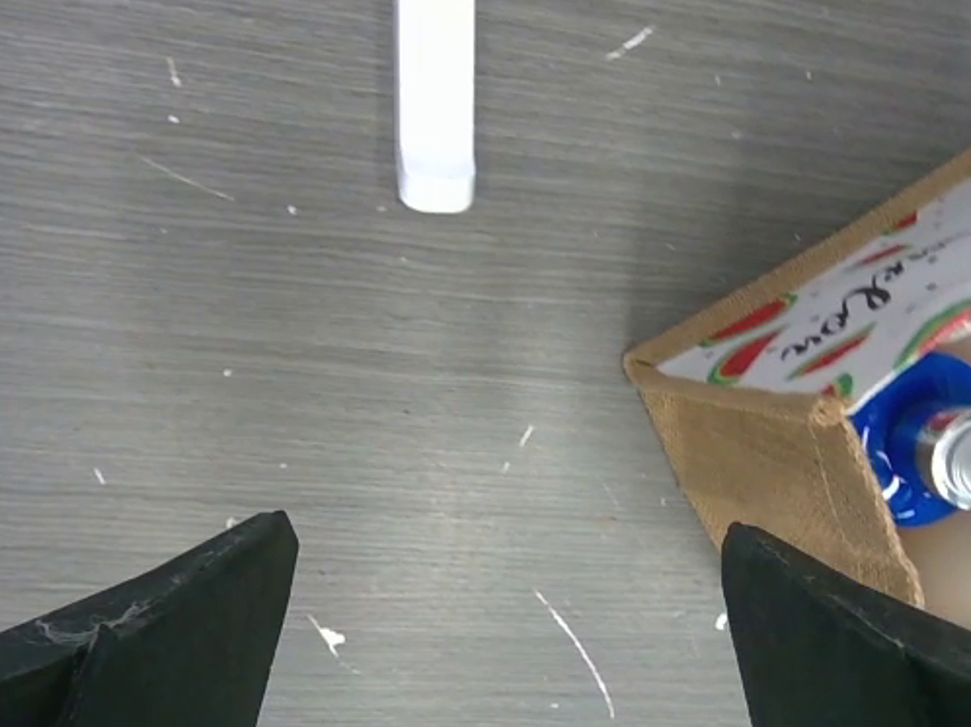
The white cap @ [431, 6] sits 9 in from the gripper's fingertips.
